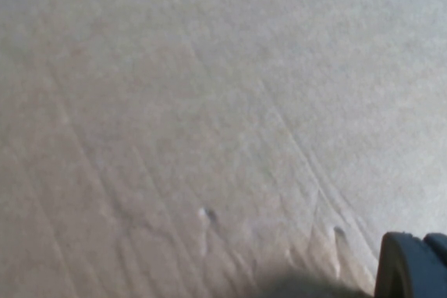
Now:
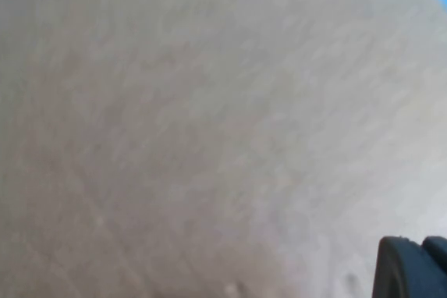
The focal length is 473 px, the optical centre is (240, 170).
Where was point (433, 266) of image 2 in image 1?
on the gripper
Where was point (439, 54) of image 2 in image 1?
out of view
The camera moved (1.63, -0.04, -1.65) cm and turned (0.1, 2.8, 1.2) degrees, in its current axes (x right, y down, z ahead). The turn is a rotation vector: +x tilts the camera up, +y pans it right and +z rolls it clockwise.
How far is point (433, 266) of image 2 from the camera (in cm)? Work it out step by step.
In image 1: it moves with the camera, so can't triangulate
Depth by eye ≈ 9.8 cm
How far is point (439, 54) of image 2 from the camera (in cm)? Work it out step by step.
In image 1: out of view, so can't triangulate
Depth by eye ≈ 52.4 cm
